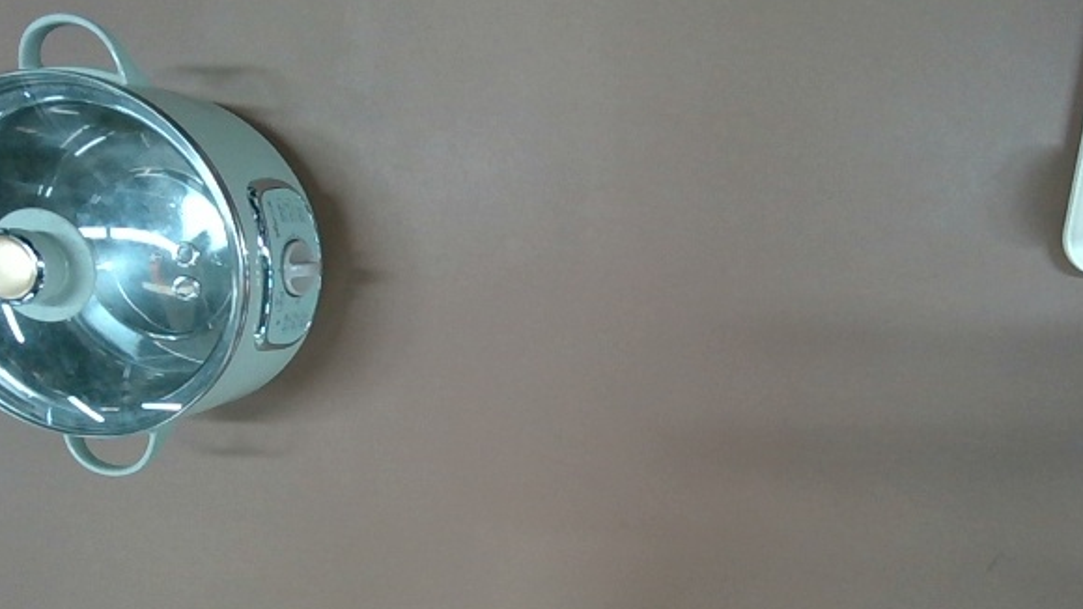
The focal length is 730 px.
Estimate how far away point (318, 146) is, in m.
0.584
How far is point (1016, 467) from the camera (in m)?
0.606
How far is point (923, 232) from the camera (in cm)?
57.0
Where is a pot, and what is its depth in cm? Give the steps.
Location: (154, 251)
Opposite edges: (8, 411), (216, 105)
Span in pixels = sqrt((216 - 8)^2 + (411 - 105)^2) = 370 px
Actual span ≈ 26.2 cm
Distance = focal length * actual span / span in pixels = 730 * 26.2 / 370 = 51.7 cm
